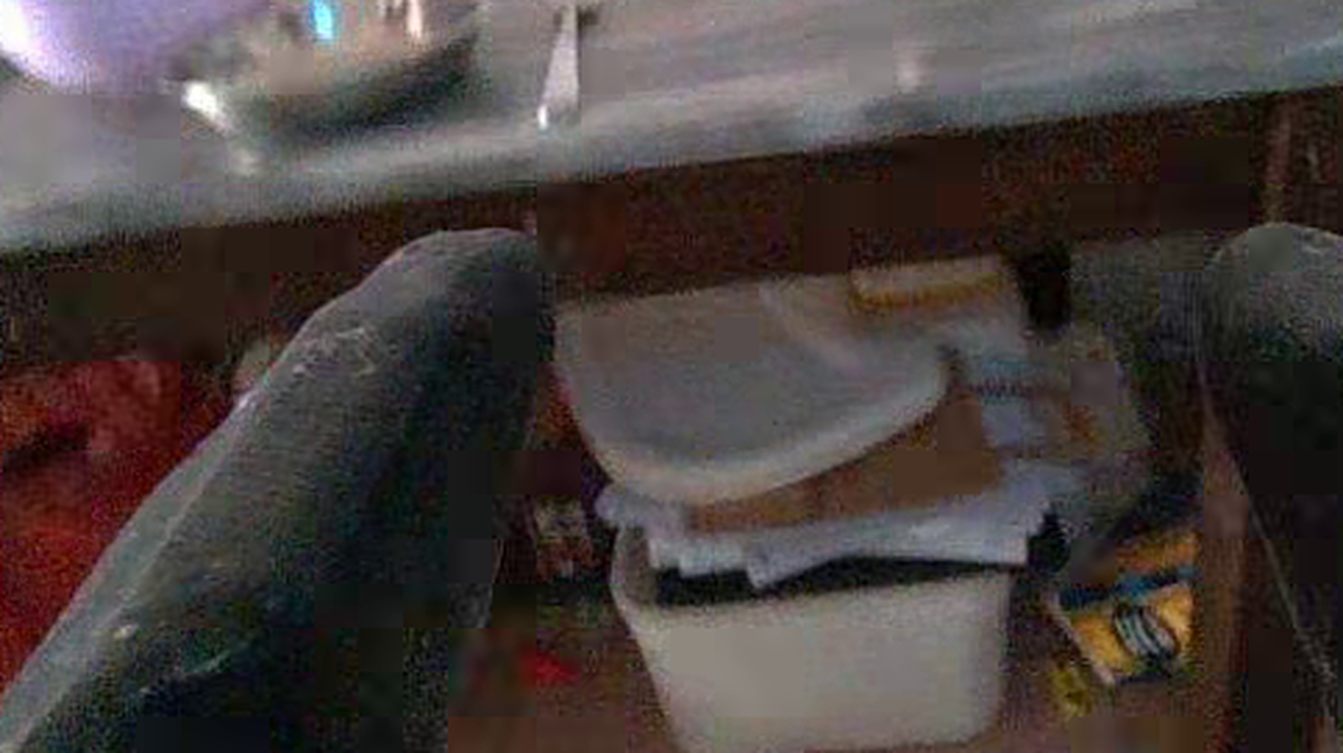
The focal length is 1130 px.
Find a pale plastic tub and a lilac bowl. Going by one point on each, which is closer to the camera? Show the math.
Pale plastic tub: at (899, 665), depth ≈ 90.7 cm
Lilac bowl: at (115, 12), depth ≈ 48.6 cm
Depths: 48.6 < 90.7
Closer: lilac bowl
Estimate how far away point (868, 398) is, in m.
0.932
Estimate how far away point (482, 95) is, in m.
0.473
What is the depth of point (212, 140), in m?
0.464
